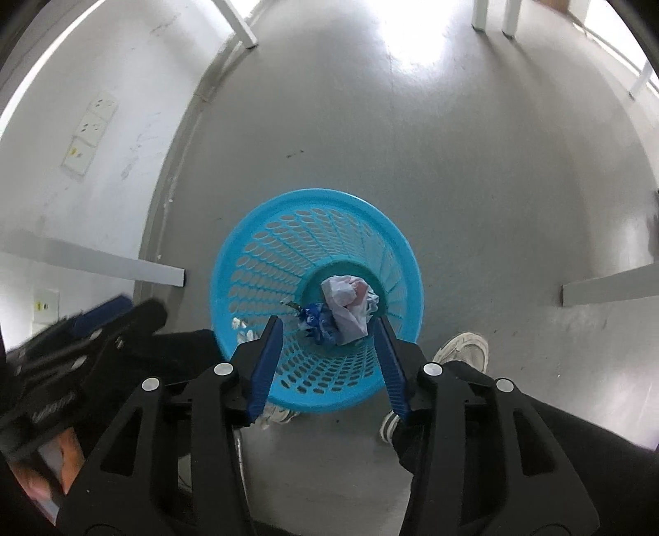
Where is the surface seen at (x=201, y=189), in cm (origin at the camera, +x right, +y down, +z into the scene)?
(-37.4, -21.7, 66.8)

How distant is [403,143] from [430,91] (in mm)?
215

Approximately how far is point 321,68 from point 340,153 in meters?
0.383

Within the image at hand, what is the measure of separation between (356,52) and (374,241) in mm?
750

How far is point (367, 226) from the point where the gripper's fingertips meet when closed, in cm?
18.0

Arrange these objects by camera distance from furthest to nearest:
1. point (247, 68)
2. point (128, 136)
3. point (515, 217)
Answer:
point (247, 68) > point (128, 136) > point (515, 217)

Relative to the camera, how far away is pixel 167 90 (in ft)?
1.922

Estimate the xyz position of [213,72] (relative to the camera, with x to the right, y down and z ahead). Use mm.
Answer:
(-477, -797, 763)

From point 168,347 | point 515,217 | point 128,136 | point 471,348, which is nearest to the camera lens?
point 168,347

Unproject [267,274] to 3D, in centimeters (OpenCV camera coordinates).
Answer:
(-9.6, 2.1, 40.1)

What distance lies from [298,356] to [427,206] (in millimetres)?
383

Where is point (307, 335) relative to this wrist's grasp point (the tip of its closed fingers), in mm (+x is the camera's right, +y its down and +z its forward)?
(-38, 102, 332)

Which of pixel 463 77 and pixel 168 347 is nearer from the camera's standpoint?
pixel 168 347

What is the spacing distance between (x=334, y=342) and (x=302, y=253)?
0.552 feet

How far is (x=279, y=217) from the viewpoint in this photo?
0.328m

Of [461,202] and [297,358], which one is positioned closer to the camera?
[297,358]

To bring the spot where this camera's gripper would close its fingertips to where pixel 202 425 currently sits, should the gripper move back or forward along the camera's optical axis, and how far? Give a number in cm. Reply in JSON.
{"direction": "back", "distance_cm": 7.8}

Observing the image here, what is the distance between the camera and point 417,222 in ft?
1.606

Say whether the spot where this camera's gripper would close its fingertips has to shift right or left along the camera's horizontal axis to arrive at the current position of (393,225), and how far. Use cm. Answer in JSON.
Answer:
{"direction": "right", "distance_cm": 6.7}

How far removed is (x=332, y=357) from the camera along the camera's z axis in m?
0.430

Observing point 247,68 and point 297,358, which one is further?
point 247,68

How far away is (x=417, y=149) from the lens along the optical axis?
517mm

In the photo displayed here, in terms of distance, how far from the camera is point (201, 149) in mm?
708

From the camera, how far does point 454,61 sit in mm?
533

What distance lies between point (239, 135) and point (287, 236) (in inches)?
19.69

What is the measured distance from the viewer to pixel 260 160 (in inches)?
24.57

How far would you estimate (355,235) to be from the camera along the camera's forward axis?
35.9 centimetres
